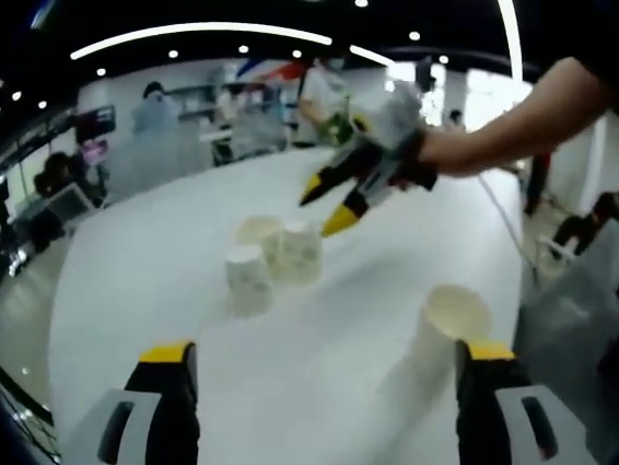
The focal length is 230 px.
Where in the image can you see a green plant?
(331, 129)

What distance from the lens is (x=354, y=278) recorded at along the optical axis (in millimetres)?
361

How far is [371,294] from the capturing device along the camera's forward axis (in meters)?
0.329

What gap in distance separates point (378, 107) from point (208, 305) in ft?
1.109

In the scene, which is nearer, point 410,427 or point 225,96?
point 410,427

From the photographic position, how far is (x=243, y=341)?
10.23 inches

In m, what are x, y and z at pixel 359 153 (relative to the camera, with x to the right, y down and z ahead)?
(0.063, -0.102, 0.284)

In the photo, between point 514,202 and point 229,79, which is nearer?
point 514,202

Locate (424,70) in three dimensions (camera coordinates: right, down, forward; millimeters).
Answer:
(1029, -1515, 1565)

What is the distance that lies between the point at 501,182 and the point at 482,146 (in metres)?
1.242

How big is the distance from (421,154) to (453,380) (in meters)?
0.267

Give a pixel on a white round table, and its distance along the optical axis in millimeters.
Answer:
(165, 260), 404 millimeters

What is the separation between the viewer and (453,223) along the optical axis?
525 mm

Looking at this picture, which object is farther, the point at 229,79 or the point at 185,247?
the point at 229,79

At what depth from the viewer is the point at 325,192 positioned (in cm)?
31.0

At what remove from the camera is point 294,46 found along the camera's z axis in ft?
14.277

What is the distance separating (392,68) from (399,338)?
19.945 feet

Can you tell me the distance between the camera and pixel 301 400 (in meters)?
0.194

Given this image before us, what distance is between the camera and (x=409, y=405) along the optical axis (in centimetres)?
17.7
